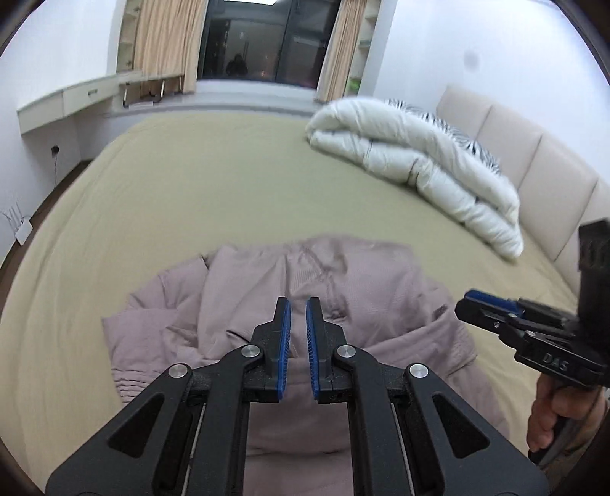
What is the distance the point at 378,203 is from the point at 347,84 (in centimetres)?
264.1

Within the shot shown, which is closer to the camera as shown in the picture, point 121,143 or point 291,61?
point 121,143

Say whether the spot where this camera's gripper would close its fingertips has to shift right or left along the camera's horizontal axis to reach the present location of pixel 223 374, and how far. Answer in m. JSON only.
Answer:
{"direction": "left", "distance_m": 0.025}

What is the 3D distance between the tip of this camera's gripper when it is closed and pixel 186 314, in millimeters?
142

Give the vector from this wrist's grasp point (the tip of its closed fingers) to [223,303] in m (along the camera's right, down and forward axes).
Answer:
(-0.072, 0.016, 0.083)

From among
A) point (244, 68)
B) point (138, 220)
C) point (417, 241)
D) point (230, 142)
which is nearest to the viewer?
point (138, 220)

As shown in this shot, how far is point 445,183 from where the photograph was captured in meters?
0.663

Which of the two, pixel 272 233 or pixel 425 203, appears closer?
pixel 272 233

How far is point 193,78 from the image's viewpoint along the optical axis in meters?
1.860

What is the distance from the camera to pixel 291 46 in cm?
210.9

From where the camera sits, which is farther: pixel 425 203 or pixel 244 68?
pixel 244 68

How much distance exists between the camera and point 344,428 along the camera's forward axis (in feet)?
0.487

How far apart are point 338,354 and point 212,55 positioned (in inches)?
120.92

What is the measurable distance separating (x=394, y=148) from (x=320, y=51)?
2.616m

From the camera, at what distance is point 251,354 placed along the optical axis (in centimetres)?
7.8

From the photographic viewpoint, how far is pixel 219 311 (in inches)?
8.14

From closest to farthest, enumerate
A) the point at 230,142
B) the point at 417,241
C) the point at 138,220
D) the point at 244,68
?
the point at 138,220 < the point at 417,241 < the point at 230,142 < the point at 244,68

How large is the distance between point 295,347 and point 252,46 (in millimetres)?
3085

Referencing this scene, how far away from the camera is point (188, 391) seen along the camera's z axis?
6.0 cm

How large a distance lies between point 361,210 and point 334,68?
2.721 m

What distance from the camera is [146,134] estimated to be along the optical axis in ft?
2.551

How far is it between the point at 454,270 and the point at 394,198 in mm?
317

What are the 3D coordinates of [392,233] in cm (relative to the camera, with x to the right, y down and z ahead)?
(22.3, -3.9, 55.3)

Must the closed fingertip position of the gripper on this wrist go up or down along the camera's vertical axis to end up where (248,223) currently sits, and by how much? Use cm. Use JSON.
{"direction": "up", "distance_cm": 8.6}

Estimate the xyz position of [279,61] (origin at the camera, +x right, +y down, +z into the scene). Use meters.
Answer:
(-0.254, -2.271, 2.216)

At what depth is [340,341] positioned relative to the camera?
92mm

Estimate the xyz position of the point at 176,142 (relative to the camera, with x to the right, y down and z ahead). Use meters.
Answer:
(-0.460, -0.396, 0.736)
